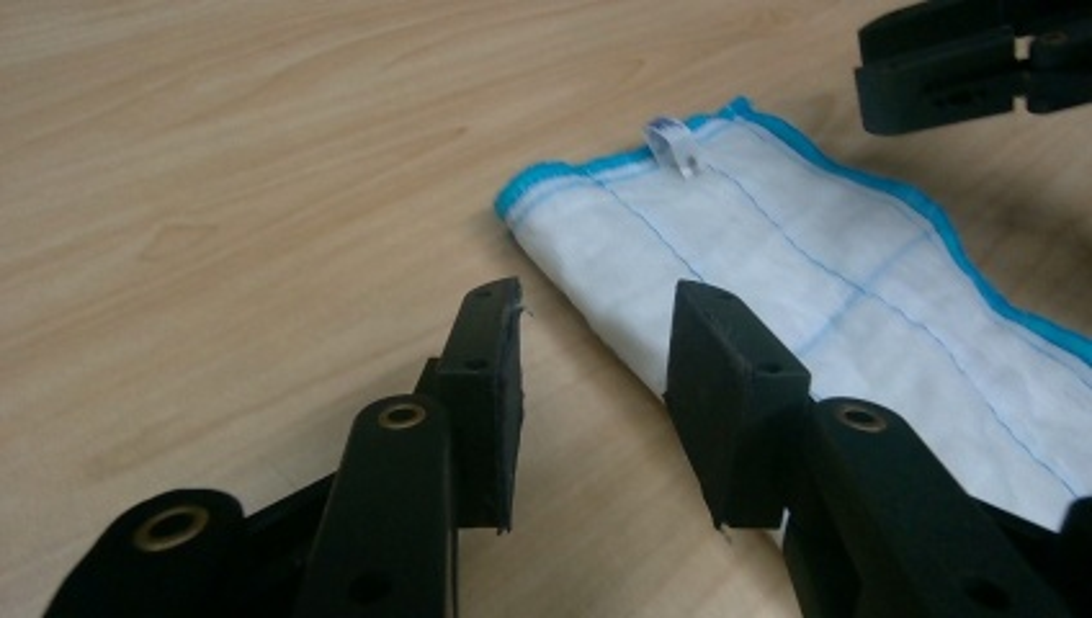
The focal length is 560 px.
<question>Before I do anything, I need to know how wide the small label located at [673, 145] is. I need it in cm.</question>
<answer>1.5 centimetres</answer>
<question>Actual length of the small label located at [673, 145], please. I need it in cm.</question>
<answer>2.4 centimetres</answer>
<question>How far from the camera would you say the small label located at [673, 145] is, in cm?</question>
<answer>19.3 centimetres</answer>
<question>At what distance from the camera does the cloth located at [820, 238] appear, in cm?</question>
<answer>19.2 centimetres</answer>
